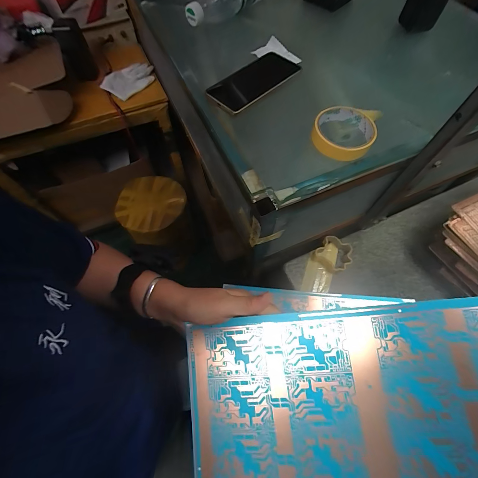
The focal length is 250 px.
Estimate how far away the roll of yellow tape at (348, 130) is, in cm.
36.2
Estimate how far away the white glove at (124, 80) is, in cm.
70.9
